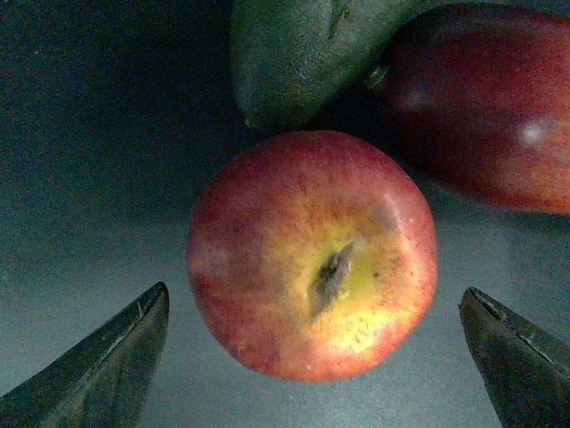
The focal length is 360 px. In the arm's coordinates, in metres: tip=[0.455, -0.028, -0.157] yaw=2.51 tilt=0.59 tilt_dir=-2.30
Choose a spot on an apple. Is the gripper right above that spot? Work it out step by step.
Apple: at (312, 254)
Going straight down, the gripper lands at: (312, 297)
Gap right in the picture ~ -0.004 m
Gap up in the picture ~ 0.012 m
Picture right, in the arm's axes = (cos(yaw), sin(yaw)) = (cos(2.51), sin(2.51)) = (-0.807, 0.590)
Picture up, in the arm's axes = (-sin(yaw), cos(yaw)) = (-0.590, -0.807)
Move = gap right * picture right + gap up * picture up = -0.004 * (-0.807, 0.590) + 0.012 * (-0.590, -0.807) = (-0.004, -0.012) m
New position = tip + move = (0.455, -0.028) + (-0.004, -0.012) = (0.451, -0.040) m
Distance to move = sqrt((-0.004)**2 + (-0.012)**2) = 0.013 m
Lined up (within 0.02 m)? 0.013 < 0.02, so yes
